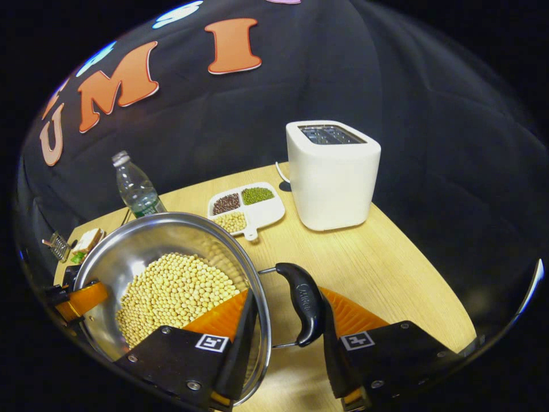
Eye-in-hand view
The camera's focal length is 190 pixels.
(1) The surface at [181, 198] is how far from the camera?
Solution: I'd say 40.7 cm.
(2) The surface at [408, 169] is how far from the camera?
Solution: I'd say 53.8 cm.
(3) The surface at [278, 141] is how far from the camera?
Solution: I'd say 55.8 cm.
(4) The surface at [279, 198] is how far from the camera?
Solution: I'd say 32.4 cm.
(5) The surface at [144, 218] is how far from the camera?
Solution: I'd say 19.2 cm.
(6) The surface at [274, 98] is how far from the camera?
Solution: I'd say 47.1 cm.
